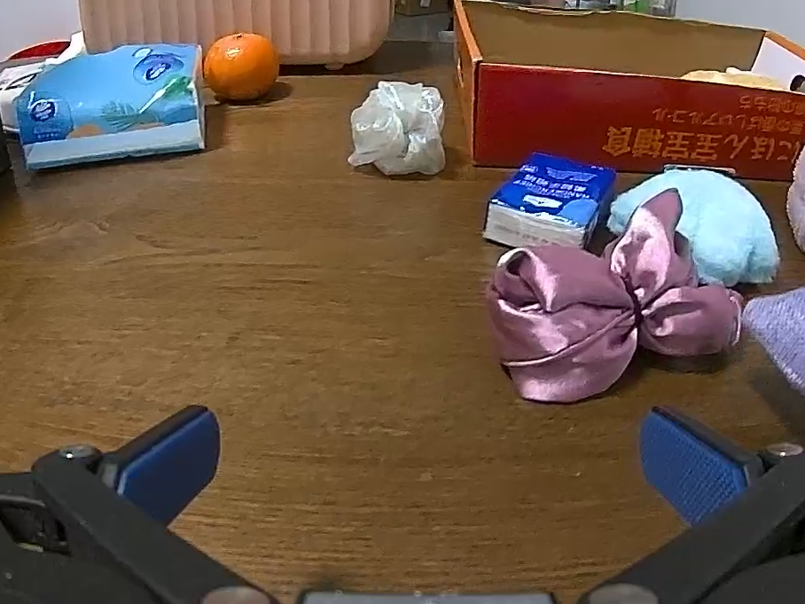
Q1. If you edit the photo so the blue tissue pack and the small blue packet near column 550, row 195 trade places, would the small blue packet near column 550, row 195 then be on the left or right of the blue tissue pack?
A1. Left.

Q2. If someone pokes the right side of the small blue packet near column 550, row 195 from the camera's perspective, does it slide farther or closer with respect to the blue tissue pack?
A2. Closer.

